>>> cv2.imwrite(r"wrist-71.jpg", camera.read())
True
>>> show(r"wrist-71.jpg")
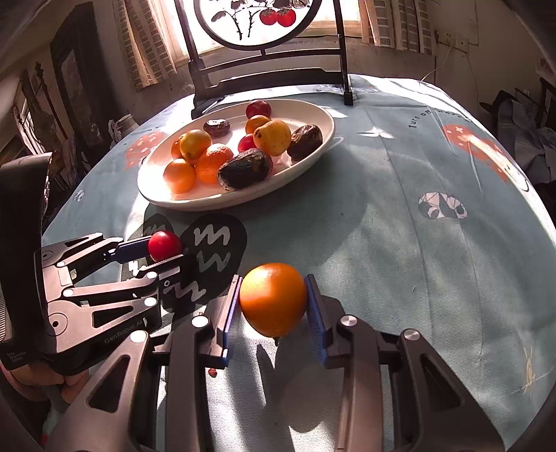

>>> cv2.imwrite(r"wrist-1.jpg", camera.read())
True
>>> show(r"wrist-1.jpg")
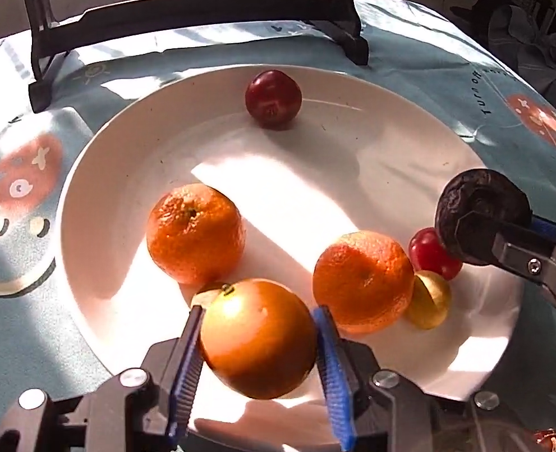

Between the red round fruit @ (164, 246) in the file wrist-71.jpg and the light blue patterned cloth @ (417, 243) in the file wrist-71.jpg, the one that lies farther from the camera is the red round fruit.
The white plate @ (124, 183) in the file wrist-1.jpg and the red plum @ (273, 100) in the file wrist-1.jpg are 4.4 inches apart.
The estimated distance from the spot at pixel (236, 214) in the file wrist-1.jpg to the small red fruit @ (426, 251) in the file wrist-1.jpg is 3.7 inches.
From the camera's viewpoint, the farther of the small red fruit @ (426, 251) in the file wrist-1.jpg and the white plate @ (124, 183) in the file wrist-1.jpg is the white plate.
